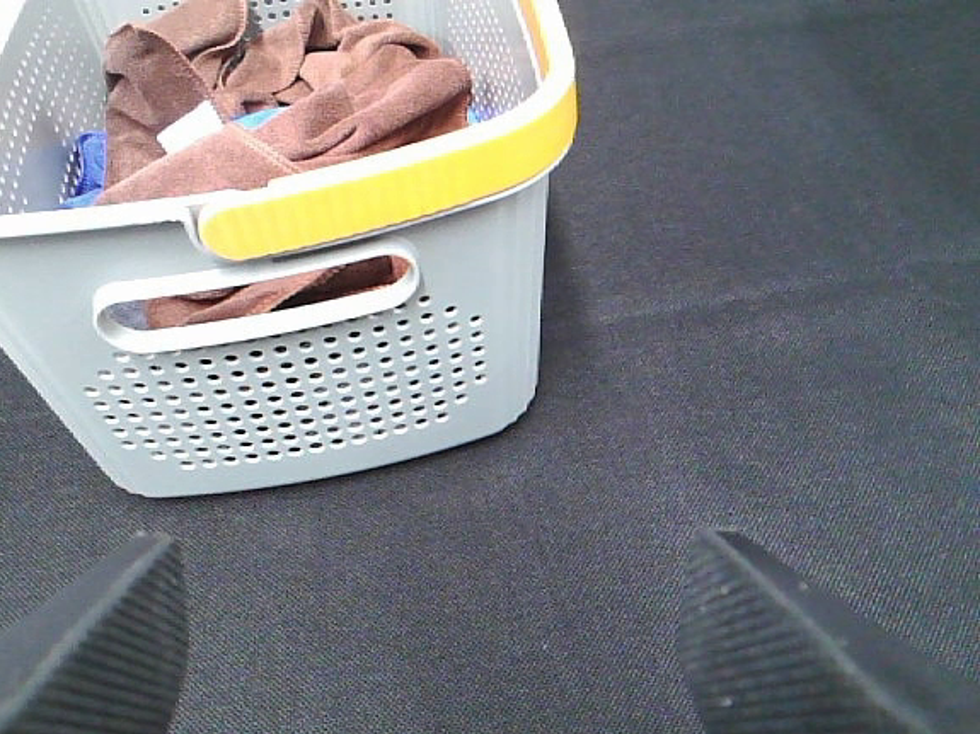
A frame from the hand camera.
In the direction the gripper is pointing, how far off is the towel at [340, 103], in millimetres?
Roughly 374 millimetres.

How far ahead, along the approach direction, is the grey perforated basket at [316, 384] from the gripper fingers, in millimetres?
Roughly 240 millimetres.

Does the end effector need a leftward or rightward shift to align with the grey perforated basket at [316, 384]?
Left.

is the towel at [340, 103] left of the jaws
Yes.

